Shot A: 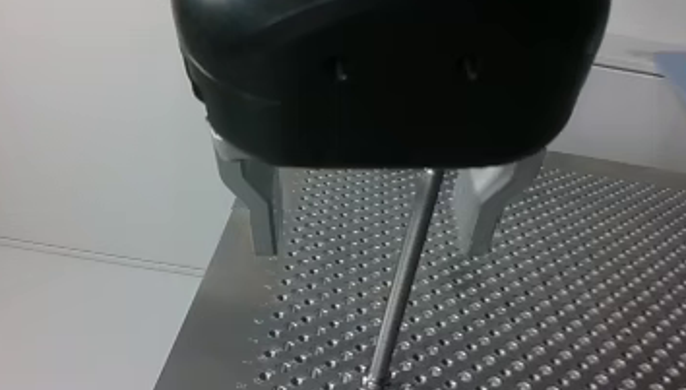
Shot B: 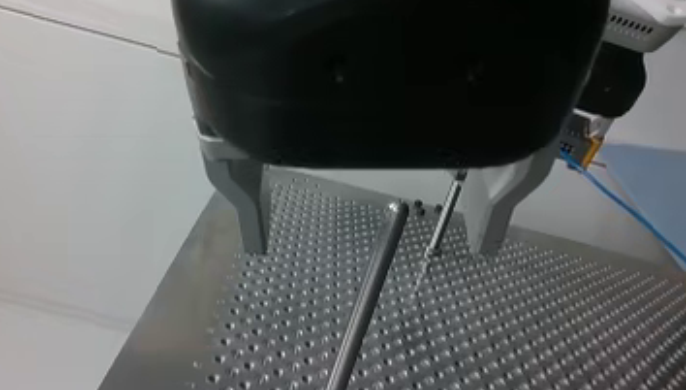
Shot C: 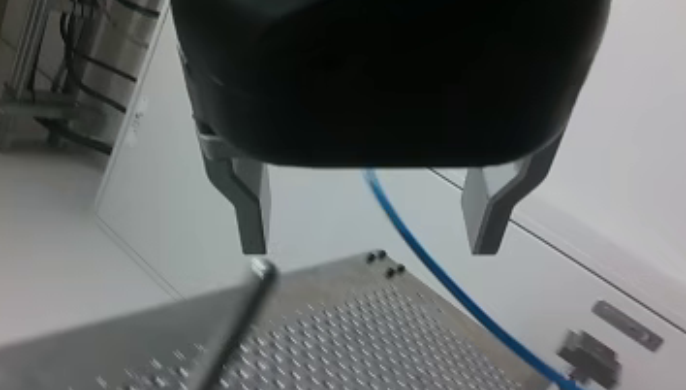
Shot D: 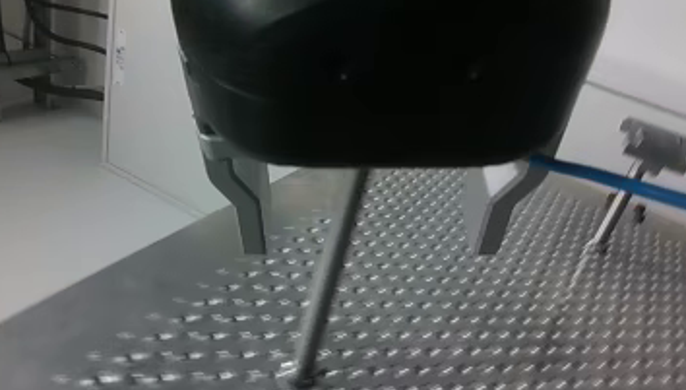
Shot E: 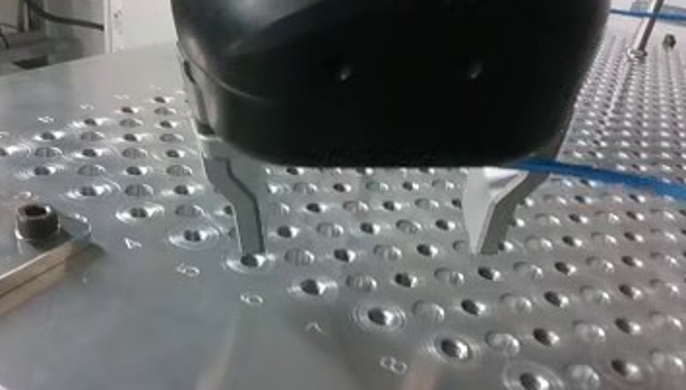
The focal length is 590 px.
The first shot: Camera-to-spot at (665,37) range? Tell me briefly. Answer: Roughly 1.36 meters from the viewpoint.
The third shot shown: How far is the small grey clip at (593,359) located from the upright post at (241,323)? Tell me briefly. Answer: Roughly 0.30 meters.
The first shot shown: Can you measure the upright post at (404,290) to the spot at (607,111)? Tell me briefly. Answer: About 1.06 meters apart.
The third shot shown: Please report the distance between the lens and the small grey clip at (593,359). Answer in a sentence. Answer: That's 0.43 meters.
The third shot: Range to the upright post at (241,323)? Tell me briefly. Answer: Looks like 0.23 meters.
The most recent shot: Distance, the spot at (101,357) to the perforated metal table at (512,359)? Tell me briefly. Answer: 0.10 meters or so.
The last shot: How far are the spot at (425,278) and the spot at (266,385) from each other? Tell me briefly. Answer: Somewhere around 0.06 meters.
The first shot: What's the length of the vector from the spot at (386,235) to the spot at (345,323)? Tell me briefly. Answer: 0.14 meters or so.
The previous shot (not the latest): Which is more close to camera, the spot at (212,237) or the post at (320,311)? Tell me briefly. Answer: Looks like the post at (320,311).
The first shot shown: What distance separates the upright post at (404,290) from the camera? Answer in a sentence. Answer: The upright post at (404,290) sits about 0.33 meters away.
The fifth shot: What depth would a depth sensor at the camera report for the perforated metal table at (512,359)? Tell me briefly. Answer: Looks like 0.15 meters.
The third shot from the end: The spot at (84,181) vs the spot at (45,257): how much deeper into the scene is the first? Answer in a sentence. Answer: The spot at (84,181) sits 0.42 meters further back.
